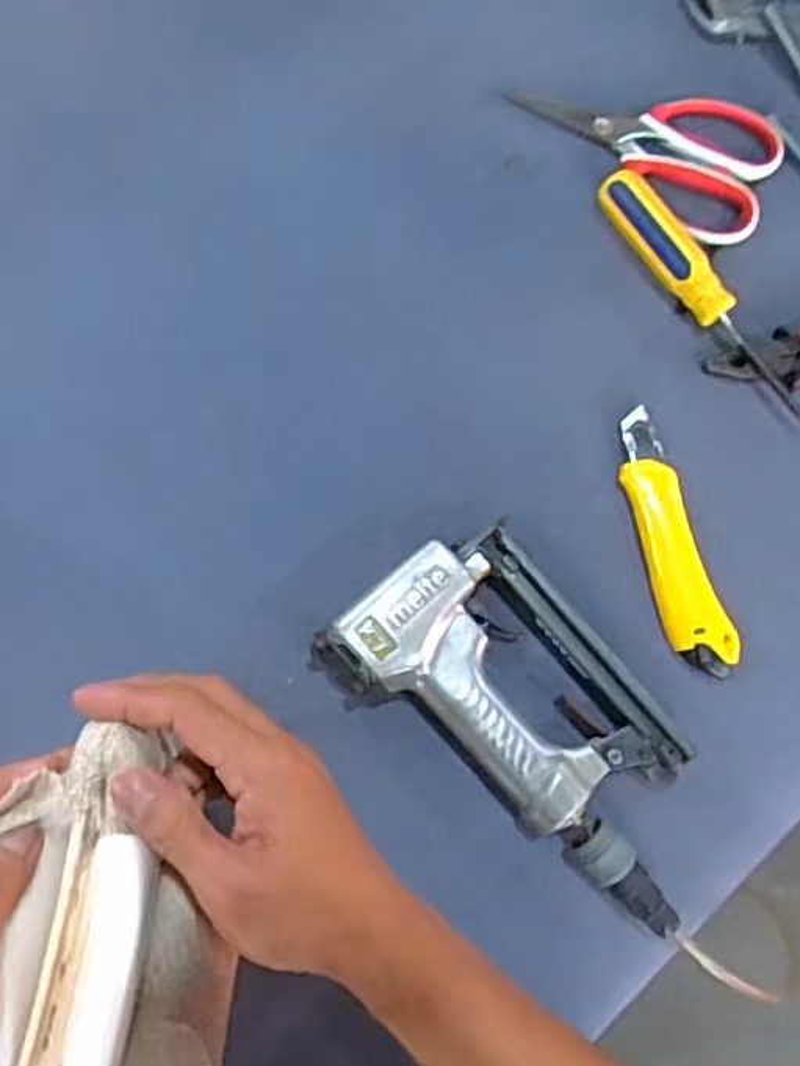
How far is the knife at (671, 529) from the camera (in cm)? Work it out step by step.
Edges: (622, 418), (725, 679)
Physical size across the line of sight ≈ 17.2 cm
Apparent size = √((725 − 622)² + (679 − 418)²) = 281 px
Focal length ≈ 900 px
Depth = focal length × physical size / apparent size = 900 × 17.2 / 281 = 55.1 cm
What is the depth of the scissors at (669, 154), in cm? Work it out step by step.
Edges: (516, 92), (726, 247)
Physical size across the line of sight ≈ 17.4 cm
Apparent size = √((726 − 516)² + (247 − 92)²) = 261 px
Depth = focal length × physical size / apparent size = 900 × 17.4 / 261 = 60.0 cm
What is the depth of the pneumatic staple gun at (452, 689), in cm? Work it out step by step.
Edges: (312, 637), (679, 926)
Physical size across the line of sight ≈ 26.8 cm
Apparent size = √((679 − 312)² + (926 − 637)²) = 467 px
Depth = focal length × physical size / apparent size = 900 × 26.8 / 467 = 51.6 cm
